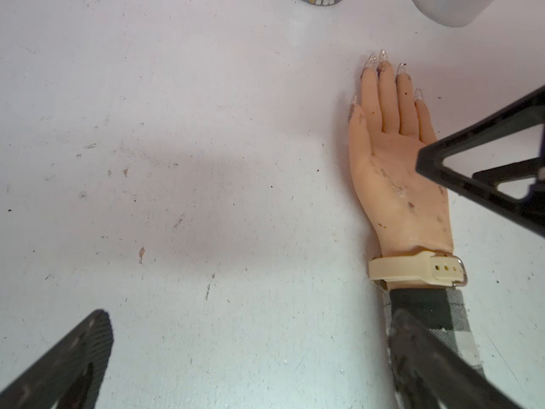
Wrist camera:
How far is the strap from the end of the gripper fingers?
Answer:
About 0.164 m
